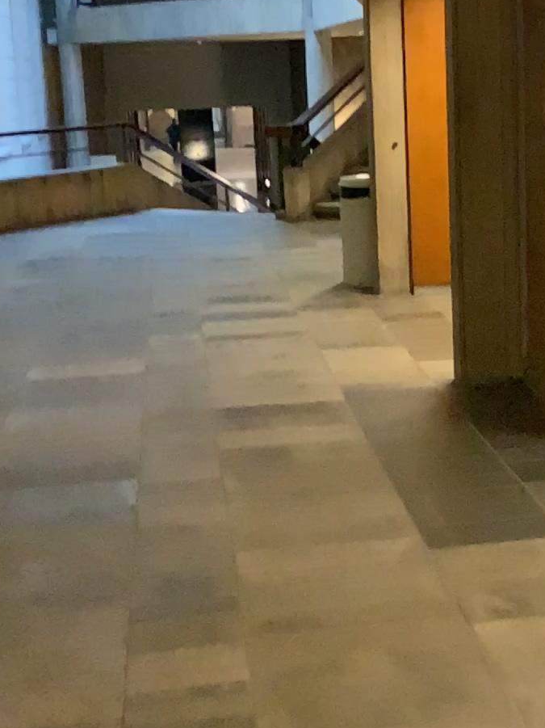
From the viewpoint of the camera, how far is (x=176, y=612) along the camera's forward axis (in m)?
3.62

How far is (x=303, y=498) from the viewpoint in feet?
14.7

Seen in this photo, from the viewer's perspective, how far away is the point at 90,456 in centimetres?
503

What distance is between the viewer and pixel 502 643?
3.31 meters

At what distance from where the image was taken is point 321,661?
3.28m

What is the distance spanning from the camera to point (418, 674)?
125 inches

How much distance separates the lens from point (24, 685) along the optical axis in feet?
10.7

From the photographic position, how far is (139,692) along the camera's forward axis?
3193mm
